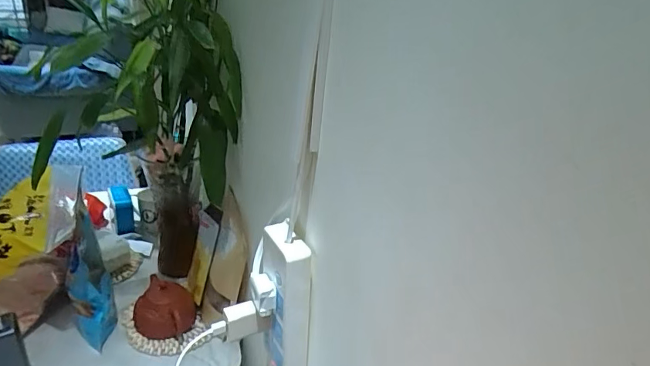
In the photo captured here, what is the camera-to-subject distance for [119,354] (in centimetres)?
81.2

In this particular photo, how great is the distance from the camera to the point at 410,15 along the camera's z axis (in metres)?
0.211

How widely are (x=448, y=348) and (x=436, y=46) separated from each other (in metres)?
0.369

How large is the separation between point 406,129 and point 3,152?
1367mm

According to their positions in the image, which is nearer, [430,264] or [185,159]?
[430,264]

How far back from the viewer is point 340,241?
49.4 centimetres

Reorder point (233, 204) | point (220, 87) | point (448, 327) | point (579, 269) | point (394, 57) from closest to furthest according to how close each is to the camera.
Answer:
1. point (394, 57)
2. point (579, 269)
3. point (448, 327)
4. point (220, 87)
5. point (233, 204)

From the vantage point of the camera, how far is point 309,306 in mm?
515

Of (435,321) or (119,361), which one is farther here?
(119,361)

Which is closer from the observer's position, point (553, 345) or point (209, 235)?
point (553, 345)

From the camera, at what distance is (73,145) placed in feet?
4.471

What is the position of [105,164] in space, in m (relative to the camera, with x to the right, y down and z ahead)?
(-0.675, -0.058, 1.380)

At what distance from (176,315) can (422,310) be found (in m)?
0.494

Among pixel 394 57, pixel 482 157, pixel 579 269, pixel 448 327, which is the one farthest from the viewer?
pixel 448 327

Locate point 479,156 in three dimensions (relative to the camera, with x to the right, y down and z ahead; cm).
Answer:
(12.6, -2.2, 36.8)

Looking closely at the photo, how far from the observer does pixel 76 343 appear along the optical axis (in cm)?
82.3

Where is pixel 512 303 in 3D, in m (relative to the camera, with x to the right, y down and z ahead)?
(0.193, 0.125, 0.464)

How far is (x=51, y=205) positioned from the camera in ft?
2.733

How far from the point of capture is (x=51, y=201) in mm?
843

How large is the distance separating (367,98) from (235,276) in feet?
1.799

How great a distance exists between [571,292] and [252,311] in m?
0.348

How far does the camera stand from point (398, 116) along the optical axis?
35.4 cm

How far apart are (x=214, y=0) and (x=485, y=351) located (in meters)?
0.661
